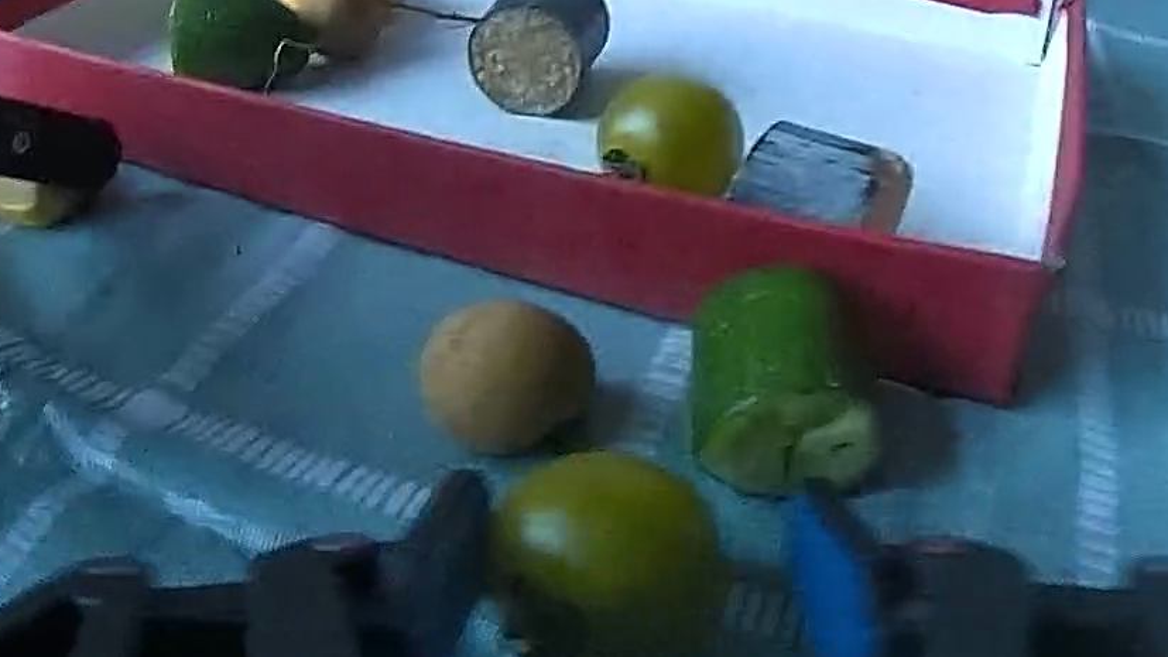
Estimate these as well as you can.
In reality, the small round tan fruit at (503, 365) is 2.9 cm wide.
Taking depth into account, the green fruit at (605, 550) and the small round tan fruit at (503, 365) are 6.2 cm apart.
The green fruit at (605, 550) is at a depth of 12.1 cm.
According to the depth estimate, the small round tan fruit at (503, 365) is 17.8 cm from the camera.
